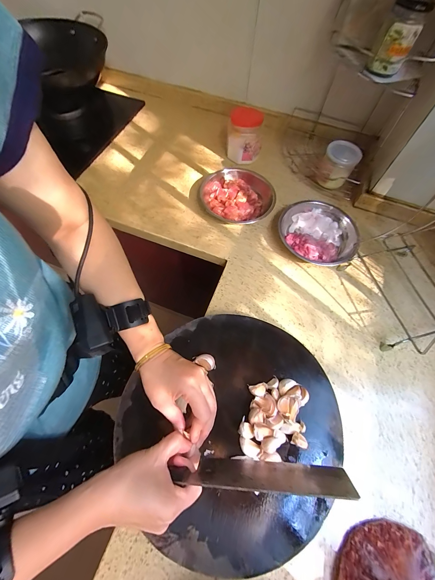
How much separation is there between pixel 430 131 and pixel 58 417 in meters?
0.85

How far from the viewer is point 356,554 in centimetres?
36.6

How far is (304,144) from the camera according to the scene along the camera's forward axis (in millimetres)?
835

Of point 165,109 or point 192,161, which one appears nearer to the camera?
point 192,161

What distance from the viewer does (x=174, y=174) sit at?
2.364 ft

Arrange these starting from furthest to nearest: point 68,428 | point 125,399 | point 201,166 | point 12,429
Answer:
point 201,166, point 125,399, point 68,428, point 12,429

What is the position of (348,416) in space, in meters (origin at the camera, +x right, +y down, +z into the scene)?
(0.246, 0.237, 0.460)

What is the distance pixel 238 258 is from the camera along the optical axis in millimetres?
602

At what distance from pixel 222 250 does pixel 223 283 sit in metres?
0.09

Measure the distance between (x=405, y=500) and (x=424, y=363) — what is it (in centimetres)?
25.2

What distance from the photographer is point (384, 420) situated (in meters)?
0.46

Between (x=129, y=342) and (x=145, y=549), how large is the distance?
32.3 centimetres

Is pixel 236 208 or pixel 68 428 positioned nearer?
pixel 68 428

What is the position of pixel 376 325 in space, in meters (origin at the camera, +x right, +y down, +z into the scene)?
(0.351, 0.078, 0.544)

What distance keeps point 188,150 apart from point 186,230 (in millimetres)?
318

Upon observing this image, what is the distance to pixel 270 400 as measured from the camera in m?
0.42

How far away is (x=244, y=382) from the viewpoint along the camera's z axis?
43.8 cm

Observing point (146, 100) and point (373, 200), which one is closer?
point (373, 200)

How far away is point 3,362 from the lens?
195 mm

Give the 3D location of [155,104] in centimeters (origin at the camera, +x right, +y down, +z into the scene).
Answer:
(-23.4, -69.2, 91.9)

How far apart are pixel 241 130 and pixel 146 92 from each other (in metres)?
0.51

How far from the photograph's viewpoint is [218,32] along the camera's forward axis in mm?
928

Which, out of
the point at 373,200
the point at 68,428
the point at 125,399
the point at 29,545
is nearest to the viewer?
the point at 29,545
